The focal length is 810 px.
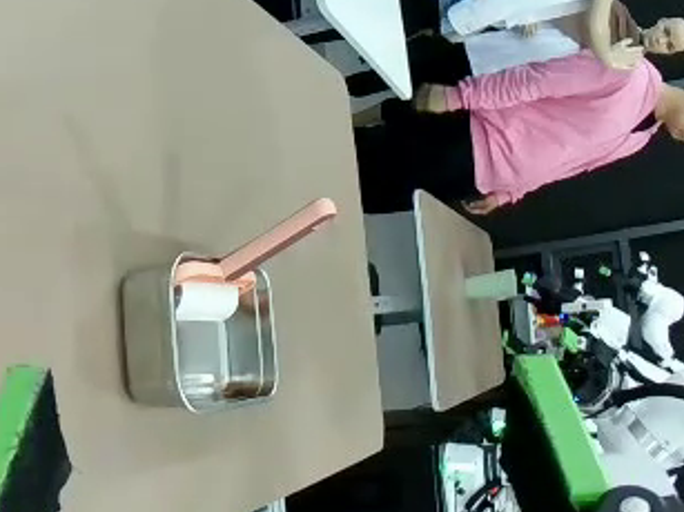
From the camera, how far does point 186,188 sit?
0.743 metres

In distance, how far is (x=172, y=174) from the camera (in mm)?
722

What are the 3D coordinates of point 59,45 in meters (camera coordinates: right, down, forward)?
(-0.217, -0.159, 0.580)

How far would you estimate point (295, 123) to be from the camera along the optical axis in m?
1.032

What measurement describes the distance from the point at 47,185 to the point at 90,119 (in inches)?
3.27

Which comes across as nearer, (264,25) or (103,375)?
(103,375)

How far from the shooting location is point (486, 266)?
113.50 inches

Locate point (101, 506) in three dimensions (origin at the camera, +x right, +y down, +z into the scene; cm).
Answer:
(-17.4, 19.0, 56.6)

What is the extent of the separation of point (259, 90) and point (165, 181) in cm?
27.1

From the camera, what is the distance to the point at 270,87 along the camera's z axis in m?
0.971

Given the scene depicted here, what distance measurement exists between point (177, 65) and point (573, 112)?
5.404ft

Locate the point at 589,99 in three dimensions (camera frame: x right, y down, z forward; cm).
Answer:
(69.4, -42.2, 215.6)

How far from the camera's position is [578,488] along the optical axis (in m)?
0.113

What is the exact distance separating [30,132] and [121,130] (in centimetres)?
11.9

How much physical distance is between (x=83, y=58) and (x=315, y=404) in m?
0.527

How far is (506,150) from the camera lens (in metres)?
2.232

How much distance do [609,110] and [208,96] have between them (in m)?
1.629

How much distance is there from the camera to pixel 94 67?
623 millimetres

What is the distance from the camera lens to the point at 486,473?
83.72 inches
